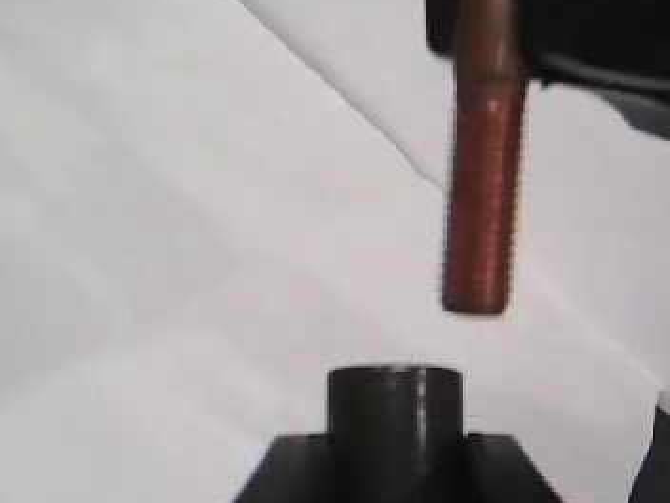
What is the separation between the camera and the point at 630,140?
705 millimetres

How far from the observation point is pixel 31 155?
55.9 cm

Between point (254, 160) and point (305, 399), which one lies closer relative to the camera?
point (305, 399)

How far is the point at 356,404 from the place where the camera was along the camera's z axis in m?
0.112

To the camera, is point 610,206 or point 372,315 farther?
point 610,206

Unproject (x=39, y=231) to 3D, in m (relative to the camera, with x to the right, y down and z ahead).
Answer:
(-0.160, -0.011, 0.520)

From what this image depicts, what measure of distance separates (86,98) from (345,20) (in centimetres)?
26.0

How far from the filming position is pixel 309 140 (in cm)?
74.1

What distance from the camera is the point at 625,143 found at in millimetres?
709

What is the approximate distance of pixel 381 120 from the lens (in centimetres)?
80.8

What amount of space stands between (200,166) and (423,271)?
0.599ft

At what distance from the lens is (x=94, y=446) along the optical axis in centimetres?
44.3

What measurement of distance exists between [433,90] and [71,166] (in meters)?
0.324

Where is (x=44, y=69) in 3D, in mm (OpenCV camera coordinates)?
(-187, -118, 622)

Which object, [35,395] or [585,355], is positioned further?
[585,355]

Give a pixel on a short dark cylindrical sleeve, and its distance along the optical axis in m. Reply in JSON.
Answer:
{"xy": [393, 484], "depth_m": 0.107}

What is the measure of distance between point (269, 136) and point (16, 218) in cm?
24.0

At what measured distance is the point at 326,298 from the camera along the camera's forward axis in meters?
0.612

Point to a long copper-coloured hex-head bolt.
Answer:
(480, 199)
